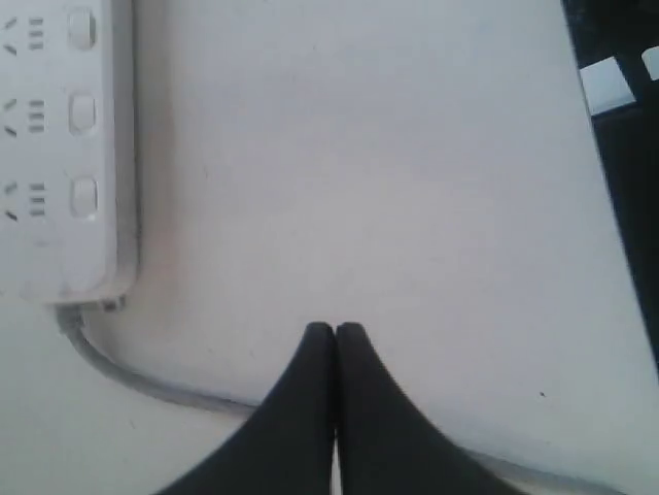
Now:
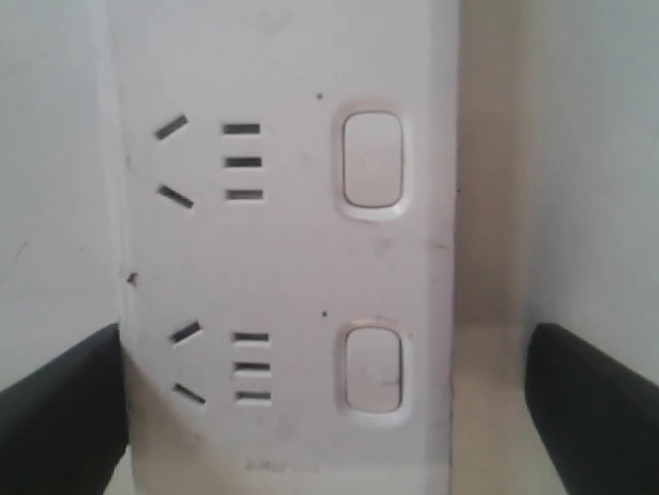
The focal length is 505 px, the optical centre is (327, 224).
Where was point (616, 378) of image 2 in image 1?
on the gripper
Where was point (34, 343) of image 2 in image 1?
out of view
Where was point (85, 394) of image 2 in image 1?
on the gripper
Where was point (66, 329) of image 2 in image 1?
out of view
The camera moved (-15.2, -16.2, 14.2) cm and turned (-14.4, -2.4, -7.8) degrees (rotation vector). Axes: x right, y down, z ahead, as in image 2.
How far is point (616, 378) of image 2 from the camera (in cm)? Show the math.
Match in image 1: it moves with the camera, so can't triangulate
Depth by eye ≈ 9.0 cm
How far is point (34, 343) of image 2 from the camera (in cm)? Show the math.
Match in image 1: out of view, so can't triangulate
Depth by eye ≈ 15.6 cm
